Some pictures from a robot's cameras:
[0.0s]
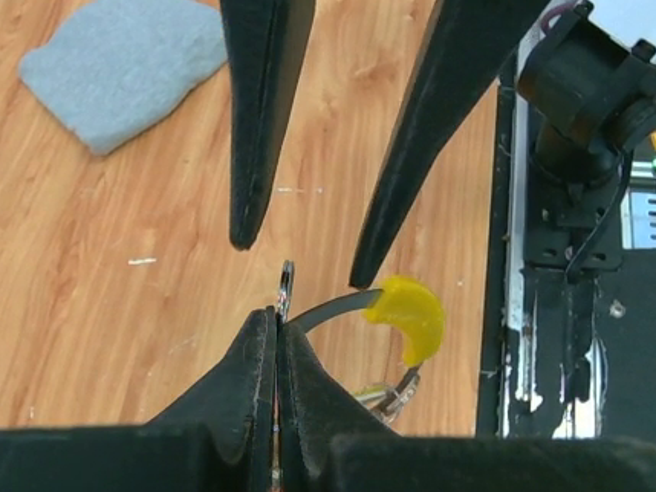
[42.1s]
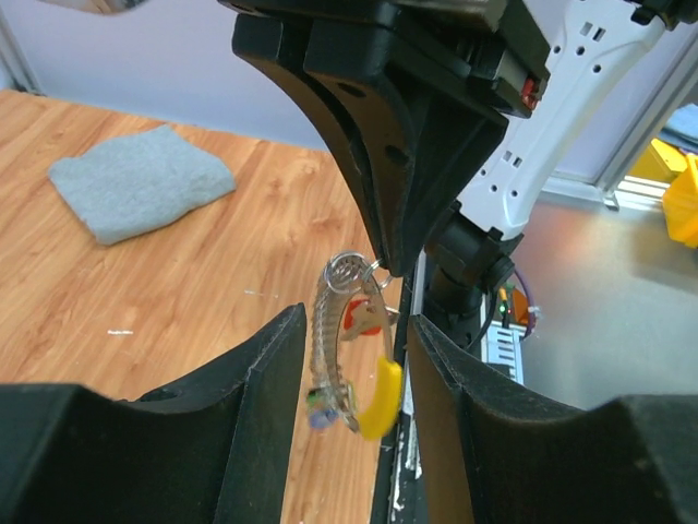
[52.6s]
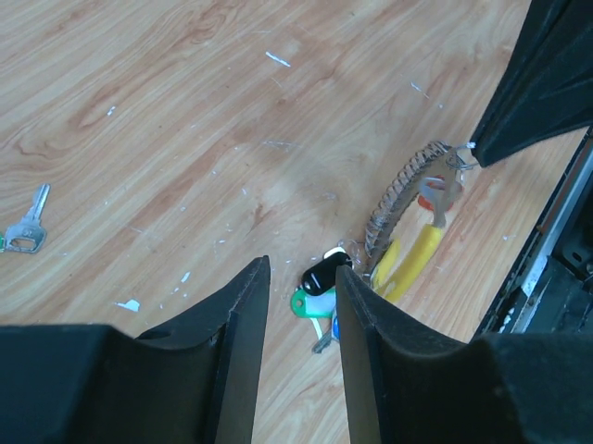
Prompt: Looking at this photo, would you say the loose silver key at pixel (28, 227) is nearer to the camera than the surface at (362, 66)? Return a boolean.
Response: True

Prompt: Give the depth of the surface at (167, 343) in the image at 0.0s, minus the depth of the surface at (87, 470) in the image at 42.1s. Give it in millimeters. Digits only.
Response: 452

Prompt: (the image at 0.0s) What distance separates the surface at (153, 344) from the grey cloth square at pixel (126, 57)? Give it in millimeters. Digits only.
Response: 309

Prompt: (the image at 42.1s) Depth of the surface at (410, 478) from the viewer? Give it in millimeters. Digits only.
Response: 396

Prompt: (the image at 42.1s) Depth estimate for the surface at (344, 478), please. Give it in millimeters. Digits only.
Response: 390

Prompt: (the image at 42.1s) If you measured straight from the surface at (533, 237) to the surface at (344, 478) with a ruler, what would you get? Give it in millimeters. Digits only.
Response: 425

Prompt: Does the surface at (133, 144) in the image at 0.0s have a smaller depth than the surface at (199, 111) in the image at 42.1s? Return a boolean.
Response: True

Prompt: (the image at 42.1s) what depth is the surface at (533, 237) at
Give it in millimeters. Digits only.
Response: 619

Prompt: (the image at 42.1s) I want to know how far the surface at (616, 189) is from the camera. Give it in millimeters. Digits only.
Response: 706

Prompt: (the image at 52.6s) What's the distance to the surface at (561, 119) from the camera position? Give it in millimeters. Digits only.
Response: 168

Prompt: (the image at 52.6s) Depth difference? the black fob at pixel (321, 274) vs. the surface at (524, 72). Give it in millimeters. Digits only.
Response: 125

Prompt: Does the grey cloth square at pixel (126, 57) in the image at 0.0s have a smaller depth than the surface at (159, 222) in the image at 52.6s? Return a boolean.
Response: False

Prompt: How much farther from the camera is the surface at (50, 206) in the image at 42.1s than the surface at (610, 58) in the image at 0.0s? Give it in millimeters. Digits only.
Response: 171

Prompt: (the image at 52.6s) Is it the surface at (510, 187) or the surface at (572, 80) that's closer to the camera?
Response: surface at (572, 80)

